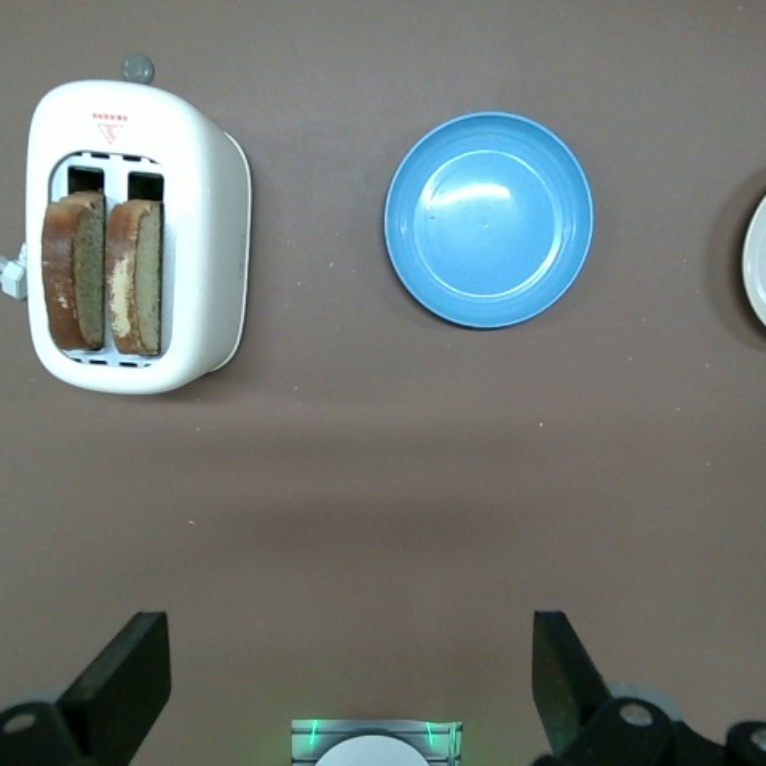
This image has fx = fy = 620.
- the depth at the slice at (72,227)? A rough figure will do.
- Roughly 15 inches.
- which direction should the robot hand go, and how much, to face the slice at (72,227) straight on
A rough figure will do.
- Left 8 inches, up 6 inches.
